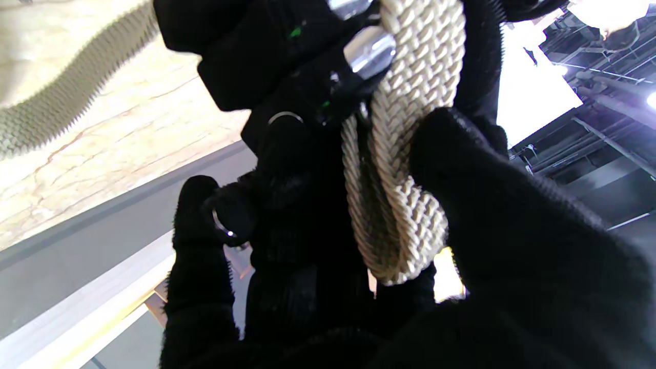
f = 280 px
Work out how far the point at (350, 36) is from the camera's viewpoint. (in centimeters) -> ~7.8 cm.
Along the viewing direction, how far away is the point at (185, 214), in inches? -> ~4.3 in.
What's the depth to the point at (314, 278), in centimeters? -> ~9.7 cm.
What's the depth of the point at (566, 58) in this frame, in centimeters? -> ~429.0 cm.
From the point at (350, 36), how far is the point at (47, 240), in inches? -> ~16.8 in.
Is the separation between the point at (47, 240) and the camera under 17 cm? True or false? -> False.
